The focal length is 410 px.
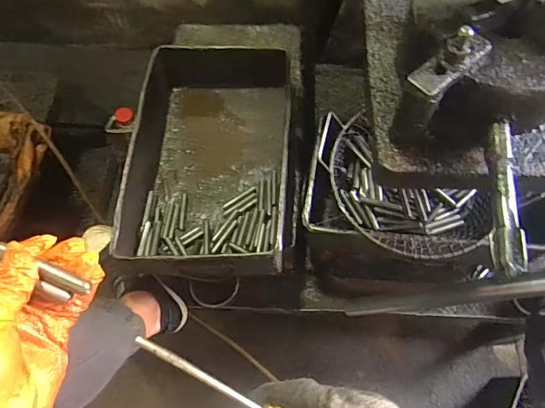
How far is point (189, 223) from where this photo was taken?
790 mm

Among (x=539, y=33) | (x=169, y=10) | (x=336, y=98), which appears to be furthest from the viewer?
(x=169, y=10)

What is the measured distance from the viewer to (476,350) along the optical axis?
1.228 metres

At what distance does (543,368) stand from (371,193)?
1.280 feet

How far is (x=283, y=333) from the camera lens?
1.320m

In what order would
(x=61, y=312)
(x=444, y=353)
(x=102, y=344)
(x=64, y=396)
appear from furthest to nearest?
1. (x=444, y=353)
2. (x=102, y=344)
3. (x=64, y=396)
4. (x=61, y=312)

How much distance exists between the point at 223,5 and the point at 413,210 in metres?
1.156

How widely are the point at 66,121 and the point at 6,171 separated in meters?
0.724

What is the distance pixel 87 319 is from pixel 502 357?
120.6cm

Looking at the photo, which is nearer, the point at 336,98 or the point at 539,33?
the point at 539,33

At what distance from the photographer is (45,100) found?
1232 millimetres

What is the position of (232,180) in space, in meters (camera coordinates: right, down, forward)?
(-0.079, -0.049, 0.837)

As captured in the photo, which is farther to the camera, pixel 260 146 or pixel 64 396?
pixel 260 146

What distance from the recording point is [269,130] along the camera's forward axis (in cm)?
89.5

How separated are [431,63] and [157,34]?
1557mm

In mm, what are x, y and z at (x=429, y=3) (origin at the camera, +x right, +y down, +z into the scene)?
(164, -210, 411)

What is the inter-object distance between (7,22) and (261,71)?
1274mm

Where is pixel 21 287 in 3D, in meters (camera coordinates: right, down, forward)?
(-0.167, 0.056, 0.289)

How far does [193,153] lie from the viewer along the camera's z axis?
2.871 ft

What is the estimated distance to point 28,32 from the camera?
6.328 feet

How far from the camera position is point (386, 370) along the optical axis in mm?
1244

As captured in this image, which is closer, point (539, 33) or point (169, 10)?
point (539, 33)

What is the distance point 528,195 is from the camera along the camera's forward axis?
661 millimetres
